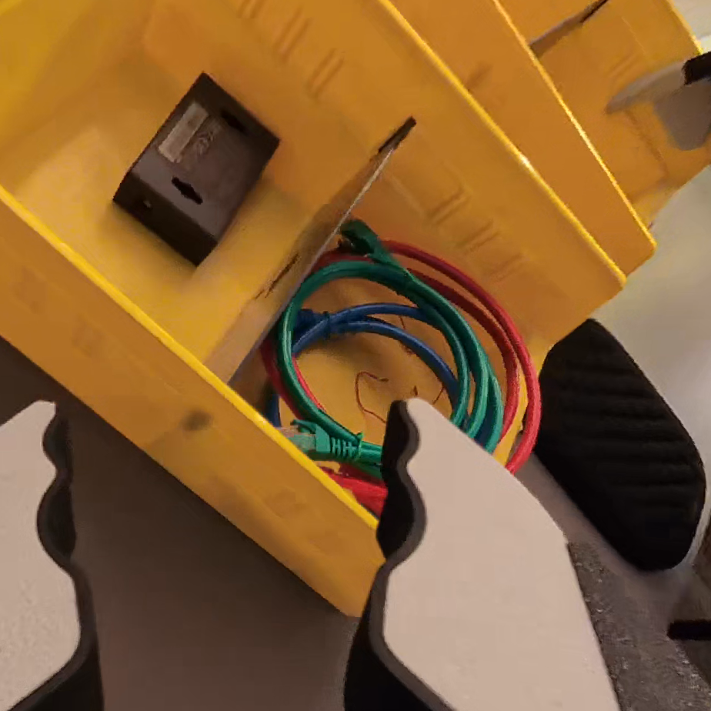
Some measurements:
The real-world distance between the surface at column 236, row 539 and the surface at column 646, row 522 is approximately 30.0 centimetres.
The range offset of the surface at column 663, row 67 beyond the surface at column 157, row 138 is 22.8 centimetres.
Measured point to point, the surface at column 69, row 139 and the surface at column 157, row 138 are 4.4 centimetres apart.
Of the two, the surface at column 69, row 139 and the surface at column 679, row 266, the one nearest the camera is the surface at column 69, row 139.
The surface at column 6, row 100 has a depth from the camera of 24.8 centimetres.
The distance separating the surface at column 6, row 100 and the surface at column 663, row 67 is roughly 45.7 centimetres.
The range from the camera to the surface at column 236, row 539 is 27.8 centimetres.
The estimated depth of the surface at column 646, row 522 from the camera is 44.9 centimetres.
